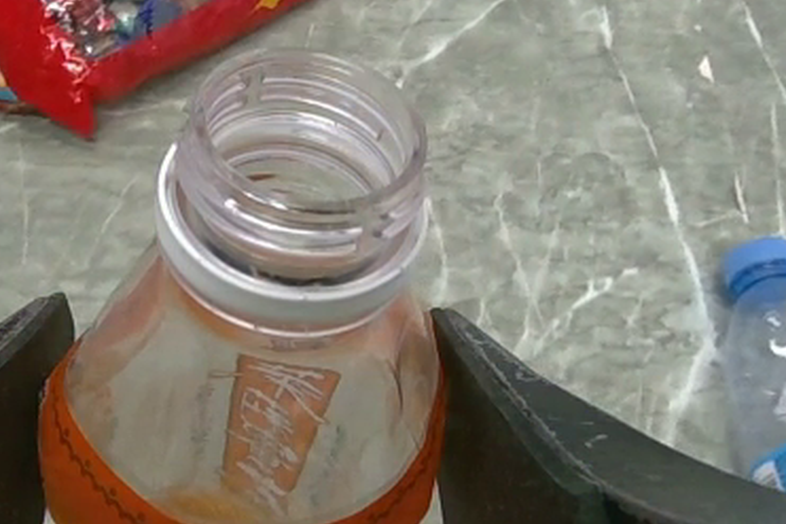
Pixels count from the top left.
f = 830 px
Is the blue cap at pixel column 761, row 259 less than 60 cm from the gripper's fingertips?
yes

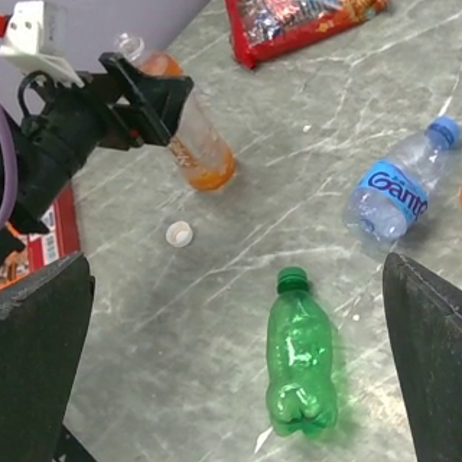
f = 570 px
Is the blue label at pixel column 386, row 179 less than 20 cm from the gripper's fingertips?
no

